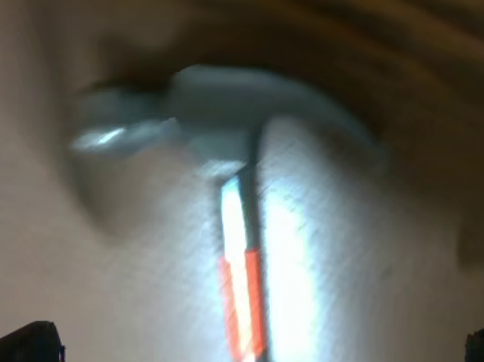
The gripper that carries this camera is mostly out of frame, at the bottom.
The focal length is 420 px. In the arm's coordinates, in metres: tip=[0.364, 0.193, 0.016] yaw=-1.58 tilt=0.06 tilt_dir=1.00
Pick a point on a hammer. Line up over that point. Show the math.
Hammer: at (212, 111)
Going straight down, the gripper lands at: (266, 281)
Offset right in the picture ~ -0.013 m
Offset up in the picture ~ 0.049 m
Picture right, in the arm's axes = (cos(yaw), sin(yaw)) = (cos(-1.58), sin(-1.58)) = (-0.009, -1.000)
Picture up, in the arm's axes = (-sin(yaw), cos(yaw)) = (1.000, -0.009)
Move = offset right * picture right + offset up * picture up = -0.013 * (-0.009, -1.000) + 0.049 * (1.000, -0.009) = (0.049, 0.013) m
Goal = tip + move = (0.364, 0.193) + (0.049, 0.013) = (0.413, 0.206) m
Length of the move = sqrt(0.049**2 + 0.013**2) = 0.051 m
Lined up before moving (within 0.02 m)? 0.051 >= 0.02, so no
